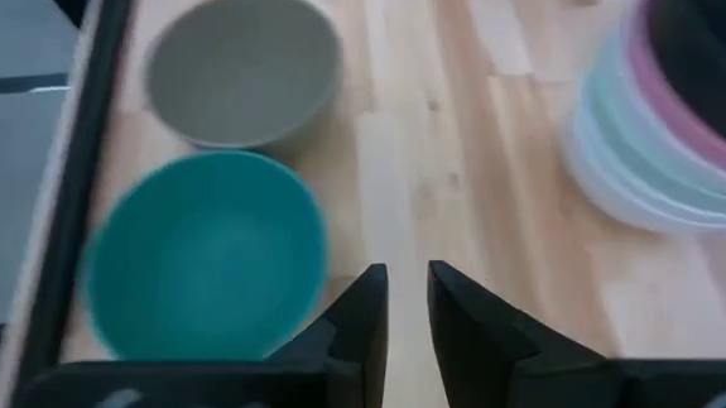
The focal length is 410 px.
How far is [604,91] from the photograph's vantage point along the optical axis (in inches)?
10.05

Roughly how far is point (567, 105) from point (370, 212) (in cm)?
20.8

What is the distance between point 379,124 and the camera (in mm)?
370

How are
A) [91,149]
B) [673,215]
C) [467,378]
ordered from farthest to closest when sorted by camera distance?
1. [91,149]
2. [673,215]
3. [467,378]

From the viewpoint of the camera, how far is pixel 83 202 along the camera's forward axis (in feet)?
1.123

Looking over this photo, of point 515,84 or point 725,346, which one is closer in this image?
point 725,346

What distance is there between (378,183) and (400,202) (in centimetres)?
2.6

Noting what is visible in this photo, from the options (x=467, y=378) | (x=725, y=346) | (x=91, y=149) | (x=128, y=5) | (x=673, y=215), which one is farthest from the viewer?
(x=128, y=5)

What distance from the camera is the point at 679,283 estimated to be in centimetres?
30.2

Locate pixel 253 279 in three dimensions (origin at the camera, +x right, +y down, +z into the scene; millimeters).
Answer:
(-82, 57, 307)

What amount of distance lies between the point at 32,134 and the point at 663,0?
1.781 m

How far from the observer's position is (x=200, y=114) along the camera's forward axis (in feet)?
1.053

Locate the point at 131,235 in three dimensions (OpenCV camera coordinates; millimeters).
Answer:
(-156, 21, 276)

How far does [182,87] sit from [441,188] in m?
0.224

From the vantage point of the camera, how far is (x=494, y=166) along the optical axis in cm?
34.9

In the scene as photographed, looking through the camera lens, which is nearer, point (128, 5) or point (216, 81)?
point (216, 81)

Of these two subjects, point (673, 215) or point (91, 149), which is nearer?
point (673, 215)

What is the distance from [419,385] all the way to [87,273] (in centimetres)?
22.7

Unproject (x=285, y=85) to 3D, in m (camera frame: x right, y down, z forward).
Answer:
(-0.067, -0.104, 0.360)

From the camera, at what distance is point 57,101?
57.80 inches

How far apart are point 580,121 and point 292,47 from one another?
0.241 metres

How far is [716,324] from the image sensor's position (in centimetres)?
29.0

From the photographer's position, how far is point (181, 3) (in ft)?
1.454
